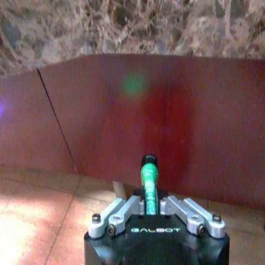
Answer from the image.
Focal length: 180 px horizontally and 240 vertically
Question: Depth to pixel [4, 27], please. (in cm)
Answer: 28.6 cm.

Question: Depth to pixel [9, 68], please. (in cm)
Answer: 32.0 cm.

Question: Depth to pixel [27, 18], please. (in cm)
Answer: 28.7 cm.

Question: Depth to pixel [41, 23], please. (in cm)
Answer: 29.4 cm.

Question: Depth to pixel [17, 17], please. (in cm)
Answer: 28.3 cm.

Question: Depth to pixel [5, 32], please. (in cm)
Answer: 29.0 cm.

